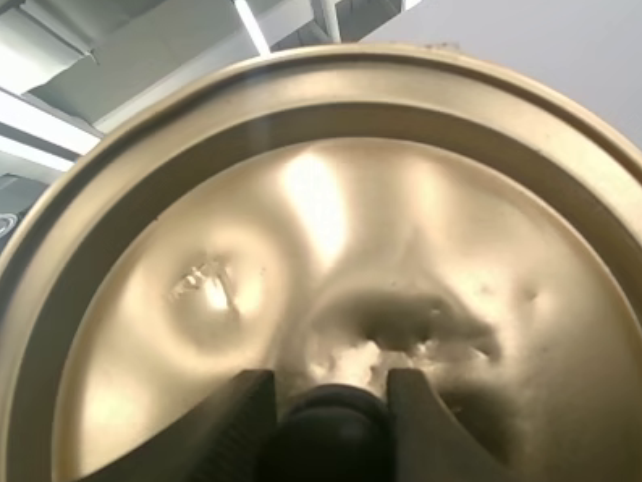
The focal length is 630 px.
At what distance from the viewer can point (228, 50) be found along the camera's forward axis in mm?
922

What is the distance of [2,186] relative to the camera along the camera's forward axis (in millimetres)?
1181

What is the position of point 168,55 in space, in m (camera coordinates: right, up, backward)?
(-0.202, 0.249, -0.874)

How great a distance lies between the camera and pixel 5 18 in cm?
70.3

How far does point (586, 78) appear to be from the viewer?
41.3 centimetres

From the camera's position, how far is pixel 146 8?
777 millimetres

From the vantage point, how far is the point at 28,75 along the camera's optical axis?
788mm

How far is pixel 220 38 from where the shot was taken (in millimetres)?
886

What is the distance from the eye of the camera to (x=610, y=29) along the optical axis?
1.359 feet

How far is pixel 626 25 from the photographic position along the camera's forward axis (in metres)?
0.414
